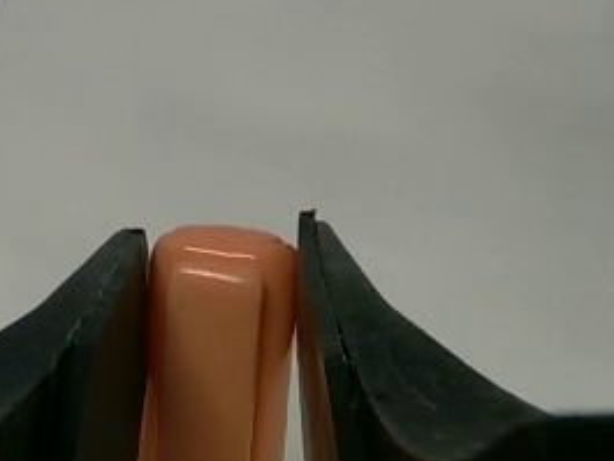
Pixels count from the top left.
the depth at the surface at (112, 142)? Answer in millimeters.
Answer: Maybe 480 millimeters.
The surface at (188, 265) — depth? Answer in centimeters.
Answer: 13.2 centimeters from the camera.
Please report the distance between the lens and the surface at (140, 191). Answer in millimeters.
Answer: It's about 455 millimeters away.
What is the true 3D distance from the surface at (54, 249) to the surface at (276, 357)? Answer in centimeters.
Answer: They're about 36.4 centimeters apart.
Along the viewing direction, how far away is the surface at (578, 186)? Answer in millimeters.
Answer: It's 325 millimeters away.
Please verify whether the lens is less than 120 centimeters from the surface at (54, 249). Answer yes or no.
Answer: yes
